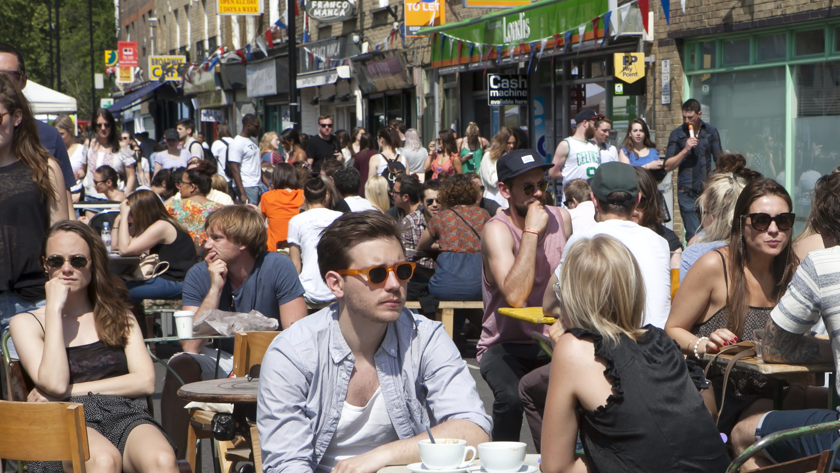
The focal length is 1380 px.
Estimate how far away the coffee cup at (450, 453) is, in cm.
376.6
